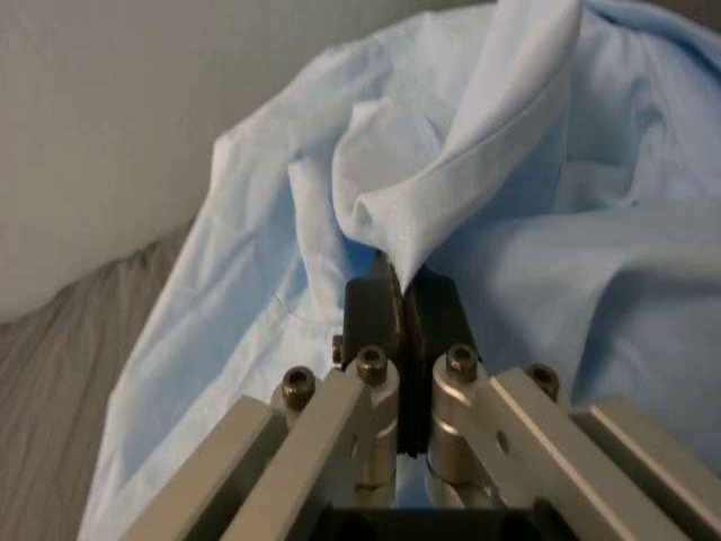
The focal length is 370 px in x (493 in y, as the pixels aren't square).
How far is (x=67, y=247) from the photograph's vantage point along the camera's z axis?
0.726 metres

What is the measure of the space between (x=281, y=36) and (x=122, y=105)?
0.254 meters

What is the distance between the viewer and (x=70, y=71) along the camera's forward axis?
480 mm

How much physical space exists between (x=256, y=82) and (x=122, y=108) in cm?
20.6

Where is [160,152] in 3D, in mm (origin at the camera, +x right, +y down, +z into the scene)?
(-301, -138, 555)

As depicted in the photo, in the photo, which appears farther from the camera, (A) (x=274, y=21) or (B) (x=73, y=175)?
(B) (x=73, y=175)

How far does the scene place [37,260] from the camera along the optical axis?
0.758m

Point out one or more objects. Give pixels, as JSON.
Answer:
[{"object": "blue shirt", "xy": [451, 203]}]

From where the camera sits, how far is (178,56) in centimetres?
45.4

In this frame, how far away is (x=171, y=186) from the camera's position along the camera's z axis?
601mm

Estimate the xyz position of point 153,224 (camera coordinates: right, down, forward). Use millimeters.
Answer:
(-373, -67, 667)

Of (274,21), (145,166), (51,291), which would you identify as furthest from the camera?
(51,291)

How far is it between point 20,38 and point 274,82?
0.320m

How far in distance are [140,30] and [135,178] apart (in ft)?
0.700

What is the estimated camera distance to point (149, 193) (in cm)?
61.1

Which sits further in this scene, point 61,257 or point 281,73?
point 61,257

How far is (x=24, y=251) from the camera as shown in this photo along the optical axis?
2.432 feet

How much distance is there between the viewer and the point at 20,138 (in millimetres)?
556
